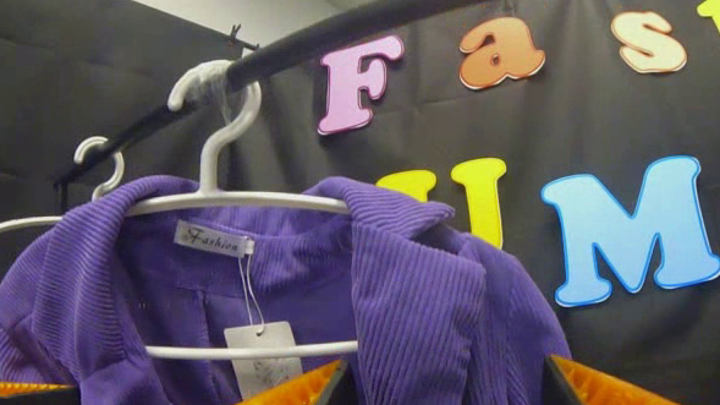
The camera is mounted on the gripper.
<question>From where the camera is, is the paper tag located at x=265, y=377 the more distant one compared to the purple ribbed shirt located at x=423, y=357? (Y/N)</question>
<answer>Y</answer>
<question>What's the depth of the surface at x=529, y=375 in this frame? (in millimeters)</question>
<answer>209</answer>
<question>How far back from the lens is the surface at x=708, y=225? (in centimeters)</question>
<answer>57.9</answer>
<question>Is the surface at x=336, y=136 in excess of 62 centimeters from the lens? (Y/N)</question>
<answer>Y</answer>
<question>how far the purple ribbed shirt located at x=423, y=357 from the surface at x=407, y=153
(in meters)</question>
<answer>0.858</answer>
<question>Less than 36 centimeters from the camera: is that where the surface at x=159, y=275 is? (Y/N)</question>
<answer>Y</answer>
